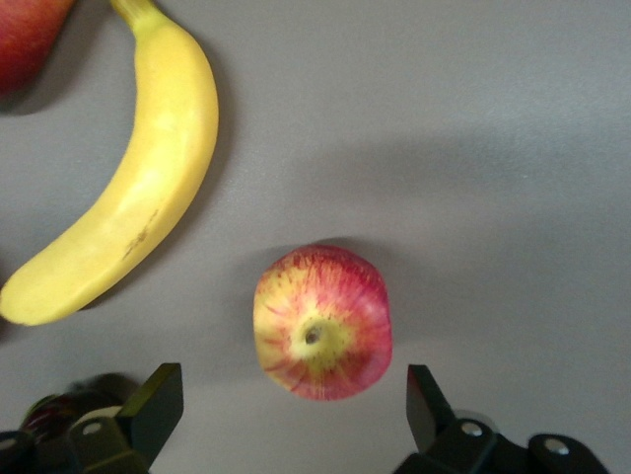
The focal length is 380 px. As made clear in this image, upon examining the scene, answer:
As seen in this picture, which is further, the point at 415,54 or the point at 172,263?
the point at 172,263

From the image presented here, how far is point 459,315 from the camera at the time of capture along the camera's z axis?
0.743 feet

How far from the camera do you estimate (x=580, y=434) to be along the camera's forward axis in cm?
23.8

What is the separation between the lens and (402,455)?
0.804 feet

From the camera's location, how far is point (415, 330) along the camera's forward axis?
0.753 ft

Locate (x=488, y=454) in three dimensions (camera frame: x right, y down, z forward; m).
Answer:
(0.043, 0.054, 0.095)

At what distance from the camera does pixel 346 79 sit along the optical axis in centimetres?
20.6

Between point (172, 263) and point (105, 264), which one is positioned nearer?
point (105, 264)

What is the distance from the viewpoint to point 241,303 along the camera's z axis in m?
0.231

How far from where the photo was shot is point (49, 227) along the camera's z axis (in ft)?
0.747

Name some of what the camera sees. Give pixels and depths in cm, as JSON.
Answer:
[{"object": "banana", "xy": [128, 188], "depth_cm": 18.2}, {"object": "apple", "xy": [322, 321], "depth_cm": 16.7}]

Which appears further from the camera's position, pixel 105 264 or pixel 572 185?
pixel 572 185

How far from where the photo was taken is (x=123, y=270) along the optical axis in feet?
0.646

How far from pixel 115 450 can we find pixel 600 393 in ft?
0.872

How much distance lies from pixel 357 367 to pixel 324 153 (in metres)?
0.115

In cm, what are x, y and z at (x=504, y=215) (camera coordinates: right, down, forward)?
(10.5, -1.4, 21.6)

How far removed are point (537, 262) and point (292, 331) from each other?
0.151 meters

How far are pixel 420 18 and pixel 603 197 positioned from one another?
14.1 cm
